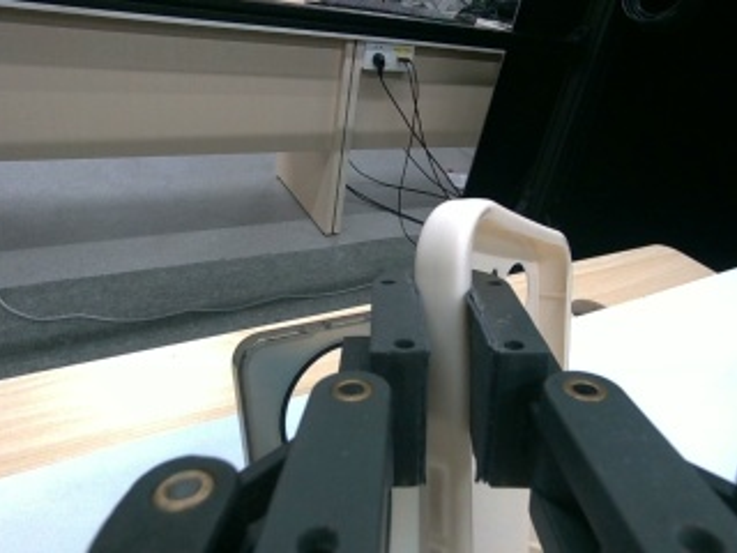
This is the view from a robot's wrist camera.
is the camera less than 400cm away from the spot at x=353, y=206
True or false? true
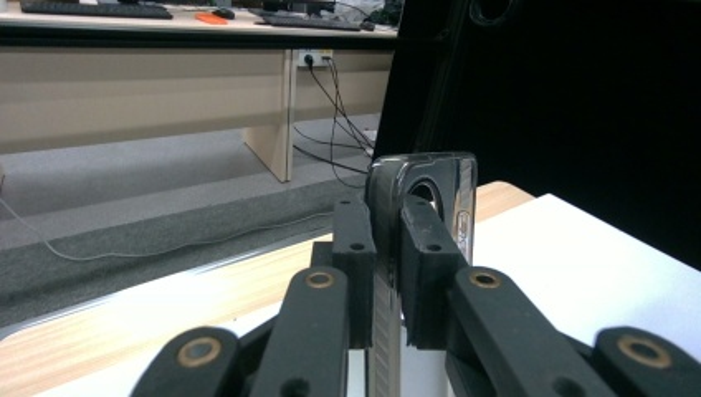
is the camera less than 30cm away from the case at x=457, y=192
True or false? true
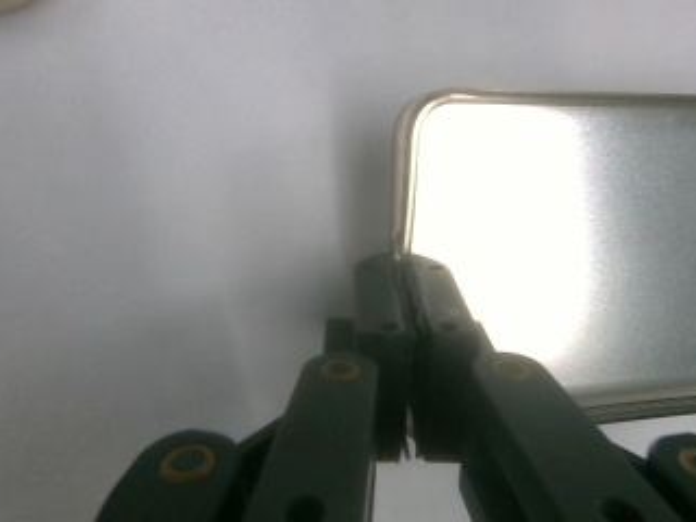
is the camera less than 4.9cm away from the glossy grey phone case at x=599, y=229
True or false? false
